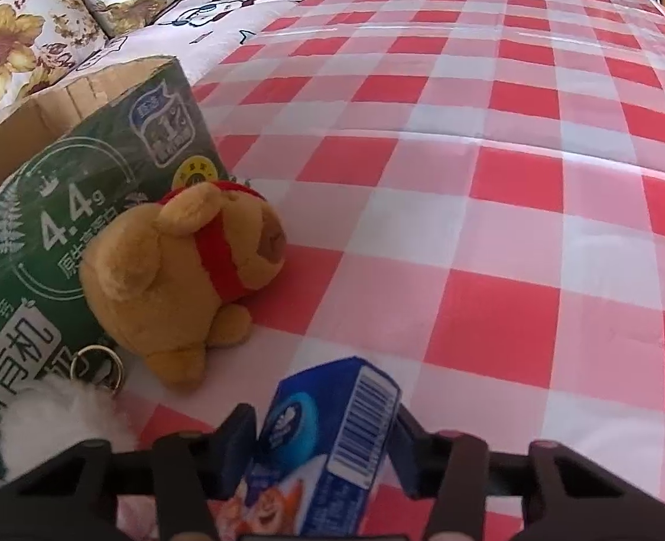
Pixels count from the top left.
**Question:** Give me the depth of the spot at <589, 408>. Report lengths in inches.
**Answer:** 5.3 inches

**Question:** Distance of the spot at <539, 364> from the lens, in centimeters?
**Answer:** 15.0 centimeters

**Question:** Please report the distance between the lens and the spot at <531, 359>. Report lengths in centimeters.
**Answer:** 15.2 centimeters

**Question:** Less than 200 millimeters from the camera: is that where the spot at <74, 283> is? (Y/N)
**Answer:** Y

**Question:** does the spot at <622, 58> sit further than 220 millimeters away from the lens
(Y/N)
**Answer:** Y

